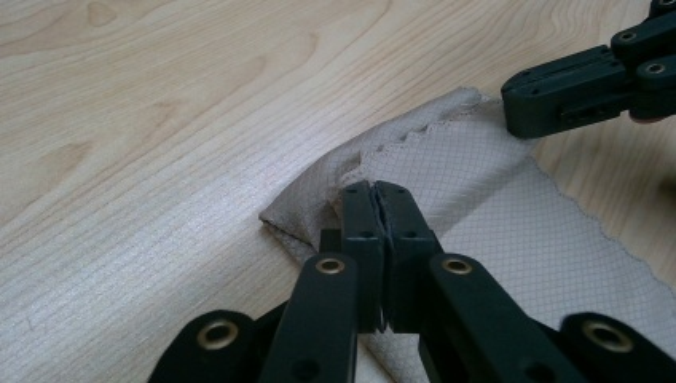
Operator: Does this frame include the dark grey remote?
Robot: no
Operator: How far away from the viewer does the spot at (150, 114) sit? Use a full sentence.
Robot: The z-distance from the camera to the spot at (150, 114) is 13.9 cm.
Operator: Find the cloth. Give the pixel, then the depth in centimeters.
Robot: (510, 232), 15.3 cm
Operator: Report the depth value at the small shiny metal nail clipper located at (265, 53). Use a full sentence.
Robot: This photo doesn't show any small shiny metal nail clipper.
